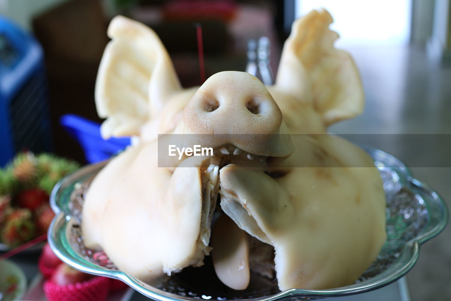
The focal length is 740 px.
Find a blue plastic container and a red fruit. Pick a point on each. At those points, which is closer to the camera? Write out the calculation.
Blue plastic container: pixel (92, 138), depth ≈ 143.5 cm
Red fruit: pixel (68, 275), depth ≈ 110.7 cm
Compare the depths: 110.7 < 143.5
Closer to the camera: red fruit
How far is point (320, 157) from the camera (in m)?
0.93
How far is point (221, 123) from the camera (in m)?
0.77
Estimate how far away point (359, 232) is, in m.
0.91
